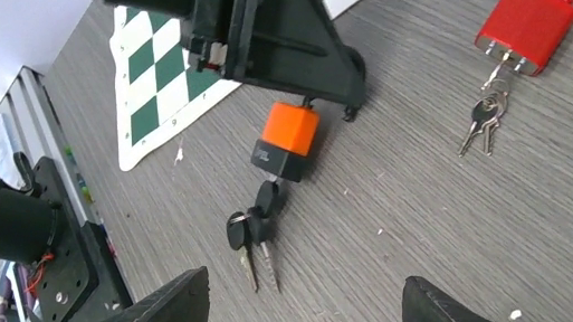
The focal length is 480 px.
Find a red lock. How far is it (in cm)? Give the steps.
Location: (522, 32)
Opposite edges: (495, 6), (557, 46)
Apparent size = √((557 - 495)² + (46 - 6)²) = 74 px
Actual size ≈ 3.4 cm
Distance from the camera = focal length · actual size / apparent size = 480 · 3.4 / 74 = 22.1 cm
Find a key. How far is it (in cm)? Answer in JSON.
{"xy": [239, 231], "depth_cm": 30.7}
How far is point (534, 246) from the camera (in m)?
0.21
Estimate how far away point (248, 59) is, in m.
0.24
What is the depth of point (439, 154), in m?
0.25
